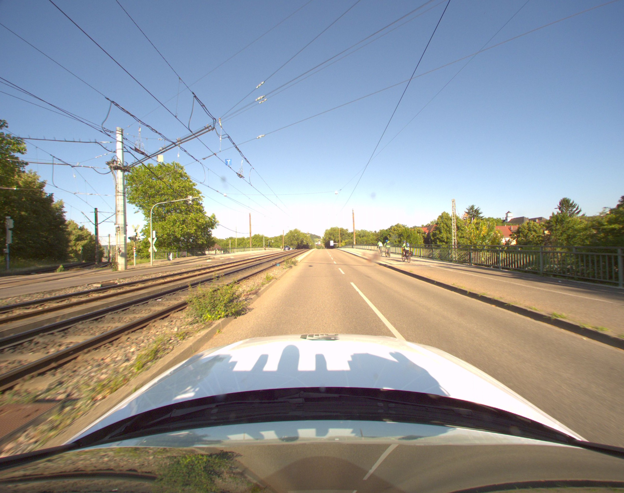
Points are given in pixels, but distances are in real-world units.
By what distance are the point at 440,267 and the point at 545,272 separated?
4.54 meters

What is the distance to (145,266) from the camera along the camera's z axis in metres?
22.0

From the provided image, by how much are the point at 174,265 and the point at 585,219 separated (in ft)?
87.4

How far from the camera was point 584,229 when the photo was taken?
883 centimetres

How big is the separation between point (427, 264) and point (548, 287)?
7604 mm

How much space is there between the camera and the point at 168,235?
35.9 metres

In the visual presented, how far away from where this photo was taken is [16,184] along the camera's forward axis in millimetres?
19779

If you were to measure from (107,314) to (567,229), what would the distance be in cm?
1552

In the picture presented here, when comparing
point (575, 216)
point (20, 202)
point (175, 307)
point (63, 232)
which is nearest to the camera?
point (175, 307)

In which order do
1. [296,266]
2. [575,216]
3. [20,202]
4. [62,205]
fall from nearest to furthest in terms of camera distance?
1. [575,216]
2. [296,266]
3. [20,202]
4. [62,205]

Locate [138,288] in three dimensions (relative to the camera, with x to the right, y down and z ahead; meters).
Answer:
(-6.42, 1.56, 8.41)

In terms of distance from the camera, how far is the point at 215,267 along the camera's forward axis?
690 inches

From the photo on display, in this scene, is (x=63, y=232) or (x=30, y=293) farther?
(x=63, y=232)

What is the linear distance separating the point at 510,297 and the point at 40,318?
10741 millimetres

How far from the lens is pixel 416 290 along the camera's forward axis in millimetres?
7981

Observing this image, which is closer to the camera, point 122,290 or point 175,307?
point 175,307

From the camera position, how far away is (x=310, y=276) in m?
11.7

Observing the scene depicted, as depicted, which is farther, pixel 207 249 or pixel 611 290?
pixel 207 249

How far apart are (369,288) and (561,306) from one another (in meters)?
4.69

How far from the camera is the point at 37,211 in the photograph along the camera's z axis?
27.0 m

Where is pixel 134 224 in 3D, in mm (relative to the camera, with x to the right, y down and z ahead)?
(-17770, -1943, 22865)

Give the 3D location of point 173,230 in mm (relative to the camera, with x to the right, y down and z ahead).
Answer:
(-18785, -1891, 30638)

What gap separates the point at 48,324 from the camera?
4769 mm
